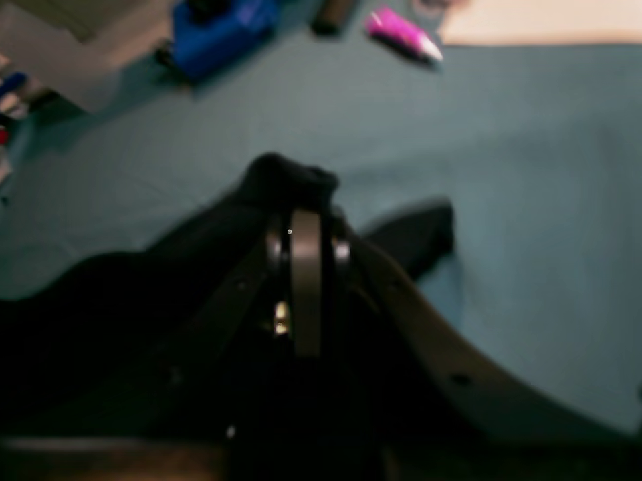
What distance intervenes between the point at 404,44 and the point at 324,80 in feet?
0.232

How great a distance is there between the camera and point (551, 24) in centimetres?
24.0

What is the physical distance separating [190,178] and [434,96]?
0.757 ft

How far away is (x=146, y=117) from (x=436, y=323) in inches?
17.12

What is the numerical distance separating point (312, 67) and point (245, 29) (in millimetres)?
84

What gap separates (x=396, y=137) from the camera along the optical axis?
0.268 meters

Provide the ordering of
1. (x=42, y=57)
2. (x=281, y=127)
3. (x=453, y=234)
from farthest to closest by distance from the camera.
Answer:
(x=42, y=57)
(x=281, y=127)
(x=453, y=234)

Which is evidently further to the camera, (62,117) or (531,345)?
(62,117)

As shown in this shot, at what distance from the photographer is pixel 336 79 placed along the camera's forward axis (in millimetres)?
308

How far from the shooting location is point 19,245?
1.506ft

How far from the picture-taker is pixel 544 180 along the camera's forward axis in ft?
0.710

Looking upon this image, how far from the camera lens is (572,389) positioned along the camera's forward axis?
184 mm

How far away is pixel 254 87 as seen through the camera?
35.0cm

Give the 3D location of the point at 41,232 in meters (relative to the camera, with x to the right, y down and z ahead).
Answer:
(-0.342, -0.009, 0.442)

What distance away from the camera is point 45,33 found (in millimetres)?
413

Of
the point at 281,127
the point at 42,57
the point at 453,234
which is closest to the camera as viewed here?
the point at 453,234

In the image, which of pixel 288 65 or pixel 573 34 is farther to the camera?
pixel 288 65

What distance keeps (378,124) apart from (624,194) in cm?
15.8

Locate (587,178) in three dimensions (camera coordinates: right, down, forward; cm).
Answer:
(15.0, -3.5, 20.7)

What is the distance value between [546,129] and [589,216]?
0.060 metres

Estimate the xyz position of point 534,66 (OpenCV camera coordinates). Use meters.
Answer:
(0.138, -0.113, 0.238)

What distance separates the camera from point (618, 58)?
0.711ft
